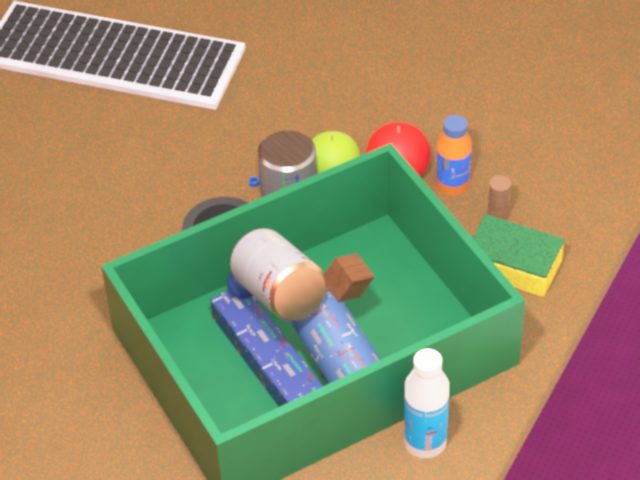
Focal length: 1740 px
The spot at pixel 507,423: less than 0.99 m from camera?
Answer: No.
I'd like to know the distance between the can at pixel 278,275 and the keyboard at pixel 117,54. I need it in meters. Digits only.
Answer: 0.63
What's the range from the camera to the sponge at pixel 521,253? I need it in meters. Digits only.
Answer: 2.15
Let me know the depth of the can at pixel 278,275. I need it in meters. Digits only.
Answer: 1.96
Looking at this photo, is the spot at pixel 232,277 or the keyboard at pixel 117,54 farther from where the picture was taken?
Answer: keyboard at pixel 117,54
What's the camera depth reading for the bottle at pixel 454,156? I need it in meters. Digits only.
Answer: 2.23
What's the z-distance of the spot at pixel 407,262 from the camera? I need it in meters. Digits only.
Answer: 2.20
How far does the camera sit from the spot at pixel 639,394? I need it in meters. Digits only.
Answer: 3.07
